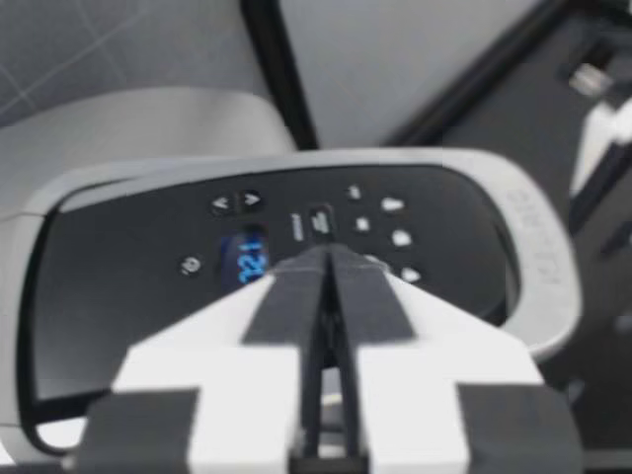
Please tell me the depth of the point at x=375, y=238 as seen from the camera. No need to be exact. Estimated at 23 centimeters.
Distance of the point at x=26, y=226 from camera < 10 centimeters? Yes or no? No
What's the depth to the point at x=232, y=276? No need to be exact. Looks like 22 centimeters.
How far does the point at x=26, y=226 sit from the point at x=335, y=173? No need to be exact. approx 12 centimeters
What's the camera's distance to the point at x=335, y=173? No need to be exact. 25 centimeters, roughly.
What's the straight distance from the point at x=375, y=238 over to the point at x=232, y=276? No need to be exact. Somewhere around 5 centimeters.
